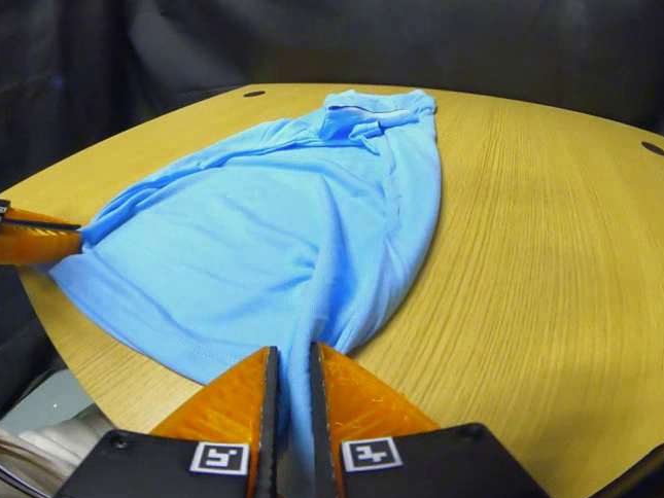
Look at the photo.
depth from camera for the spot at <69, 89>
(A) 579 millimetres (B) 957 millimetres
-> A
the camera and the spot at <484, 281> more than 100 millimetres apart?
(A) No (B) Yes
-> B
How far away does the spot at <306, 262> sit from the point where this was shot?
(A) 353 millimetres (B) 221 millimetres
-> B
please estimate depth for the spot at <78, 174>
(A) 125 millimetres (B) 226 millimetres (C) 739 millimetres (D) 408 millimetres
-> D
